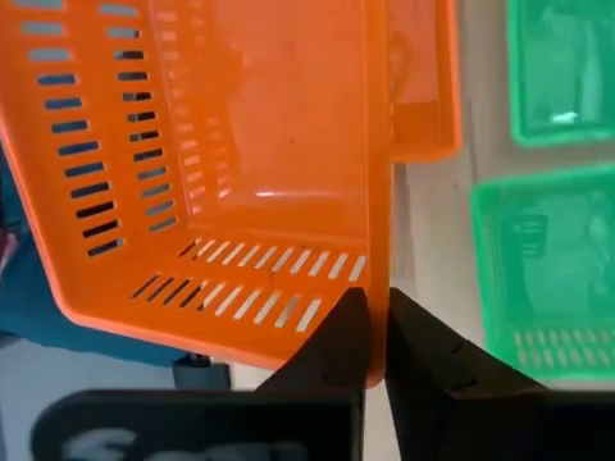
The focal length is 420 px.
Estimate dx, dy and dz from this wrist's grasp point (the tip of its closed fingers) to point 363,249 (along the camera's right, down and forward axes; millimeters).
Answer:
(5, -12, 55)

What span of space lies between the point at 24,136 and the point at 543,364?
0.300 m

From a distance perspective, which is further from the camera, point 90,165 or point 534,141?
point 534,141

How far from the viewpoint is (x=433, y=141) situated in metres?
0.224

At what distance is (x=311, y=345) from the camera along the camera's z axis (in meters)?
0.072

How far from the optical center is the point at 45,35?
5.52 inches

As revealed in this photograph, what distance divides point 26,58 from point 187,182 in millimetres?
73

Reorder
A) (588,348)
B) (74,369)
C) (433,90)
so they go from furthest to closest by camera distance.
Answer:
(74,369) → (588,348) → (433,90)

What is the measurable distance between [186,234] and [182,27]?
0.087m

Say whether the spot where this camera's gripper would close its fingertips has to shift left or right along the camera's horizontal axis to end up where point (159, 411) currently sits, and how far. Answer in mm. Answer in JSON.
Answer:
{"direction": "left", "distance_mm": 29}

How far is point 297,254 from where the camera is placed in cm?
17.0

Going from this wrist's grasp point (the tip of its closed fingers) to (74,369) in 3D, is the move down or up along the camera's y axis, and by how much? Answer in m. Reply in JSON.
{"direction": "down", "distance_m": 0.480}

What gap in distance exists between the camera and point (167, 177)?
7.27 inches

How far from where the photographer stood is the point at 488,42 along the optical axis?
10.19 inches

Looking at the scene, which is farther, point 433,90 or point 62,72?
point 433,90

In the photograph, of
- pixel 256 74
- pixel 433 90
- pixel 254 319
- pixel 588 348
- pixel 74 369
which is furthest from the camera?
pixel 74 369

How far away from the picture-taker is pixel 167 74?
18.1cm

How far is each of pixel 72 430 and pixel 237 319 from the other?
0.102 metres

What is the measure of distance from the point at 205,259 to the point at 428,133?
0.137 m

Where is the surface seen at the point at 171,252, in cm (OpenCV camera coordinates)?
(-5.8, 1.0, 18.1)

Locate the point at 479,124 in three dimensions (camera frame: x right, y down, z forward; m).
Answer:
(0.113, -0.069, 0.266)

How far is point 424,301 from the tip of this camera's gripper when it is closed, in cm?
19.7

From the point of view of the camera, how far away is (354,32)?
0.503 feet

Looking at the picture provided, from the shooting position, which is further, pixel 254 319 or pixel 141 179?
pixel 141 179

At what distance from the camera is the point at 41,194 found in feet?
0.459

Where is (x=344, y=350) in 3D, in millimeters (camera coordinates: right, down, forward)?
(6, 20, 70)

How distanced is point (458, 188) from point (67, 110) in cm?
22.4
